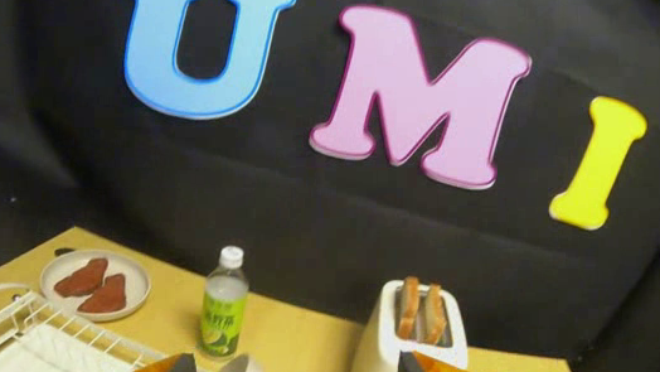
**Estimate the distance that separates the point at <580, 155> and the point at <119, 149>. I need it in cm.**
93.8 cm

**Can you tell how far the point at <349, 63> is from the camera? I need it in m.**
0.700 m

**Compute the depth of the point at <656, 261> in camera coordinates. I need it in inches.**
30.6 in

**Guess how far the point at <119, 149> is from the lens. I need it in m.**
0.767 m

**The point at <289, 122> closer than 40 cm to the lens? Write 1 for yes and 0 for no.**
0

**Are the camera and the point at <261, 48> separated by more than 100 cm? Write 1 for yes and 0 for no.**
0

